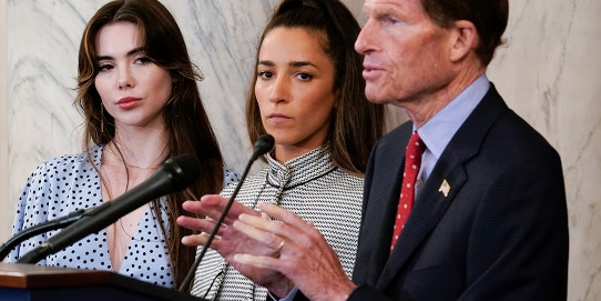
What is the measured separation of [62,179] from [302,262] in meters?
2.64

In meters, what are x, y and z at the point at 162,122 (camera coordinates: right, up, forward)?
(-0.46, 0.09, 6.43)

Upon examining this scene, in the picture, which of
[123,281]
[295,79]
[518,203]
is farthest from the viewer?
[295,79]

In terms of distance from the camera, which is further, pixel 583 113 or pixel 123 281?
pixel 583 113

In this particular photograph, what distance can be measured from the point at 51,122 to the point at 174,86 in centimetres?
93

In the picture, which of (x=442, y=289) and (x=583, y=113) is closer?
(x=442, y=289)

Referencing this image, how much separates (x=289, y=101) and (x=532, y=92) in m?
1.46

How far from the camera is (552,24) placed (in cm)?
646

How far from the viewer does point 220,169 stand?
254 inches

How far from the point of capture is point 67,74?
7.21 meters

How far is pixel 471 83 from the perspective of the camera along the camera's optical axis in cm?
429

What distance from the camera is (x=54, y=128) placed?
726 centimetres

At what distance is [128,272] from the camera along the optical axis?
604 cm

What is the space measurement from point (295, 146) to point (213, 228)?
1596 millimetres

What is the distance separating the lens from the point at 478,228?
3.87 m

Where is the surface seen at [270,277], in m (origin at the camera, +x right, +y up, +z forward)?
(-0.07, -0.29, 4.50)

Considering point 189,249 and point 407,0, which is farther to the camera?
point 189,249

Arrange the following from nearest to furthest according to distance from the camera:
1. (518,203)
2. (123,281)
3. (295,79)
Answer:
(123,281) < (518,203) < (295,79)

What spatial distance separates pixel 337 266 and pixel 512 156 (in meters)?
0.43

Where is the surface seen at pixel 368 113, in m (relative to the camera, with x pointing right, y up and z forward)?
(0.20, 0.11, 5.70)

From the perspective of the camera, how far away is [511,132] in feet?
13.2

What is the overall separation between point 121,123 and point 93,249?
544mm

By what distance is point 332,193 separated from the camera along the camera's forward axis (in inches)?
215
